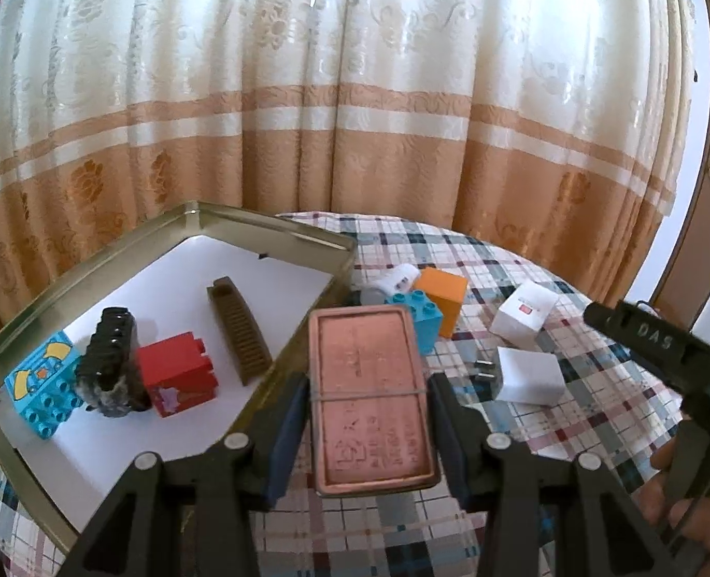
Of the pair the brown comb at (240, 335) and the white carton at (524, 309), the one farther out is the white carton.
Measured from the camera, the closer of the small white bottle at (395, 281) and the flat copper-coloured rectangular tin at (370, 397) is the flat copper-coloured rectangular tin.
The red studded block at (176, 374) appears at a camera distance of 14.6 centimeters.
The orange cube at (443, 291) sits 23.6 centimeters from the camera.
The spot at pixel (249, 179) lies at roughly 44.4 centimeters from the camera.
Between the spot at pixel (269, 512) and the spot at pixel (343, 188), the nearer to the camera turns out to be the spot at pixel (269, 512).
